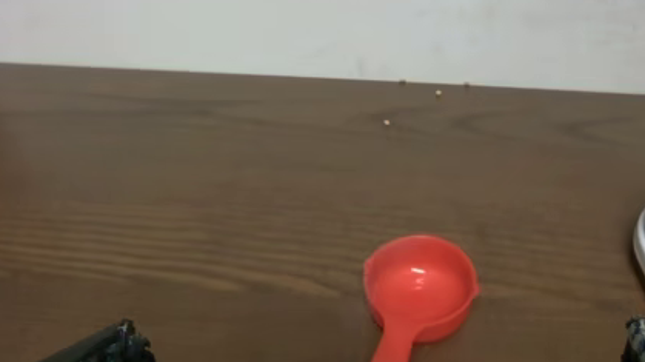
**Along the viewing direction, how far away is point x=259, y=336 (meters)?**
It's roughly 0.289 m from the lens.

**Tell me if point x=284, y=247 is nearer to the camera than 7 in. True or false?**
False

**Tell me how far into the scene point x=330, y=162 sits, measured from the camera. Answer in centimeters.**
About 44.5 cm from the camera.

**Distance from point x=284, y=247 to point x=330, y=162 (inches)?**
approx 4.5 in

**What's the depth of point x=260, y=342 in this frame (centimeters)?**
About 28.6 cm.

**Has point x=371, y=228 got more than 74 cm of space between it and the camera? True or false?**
False

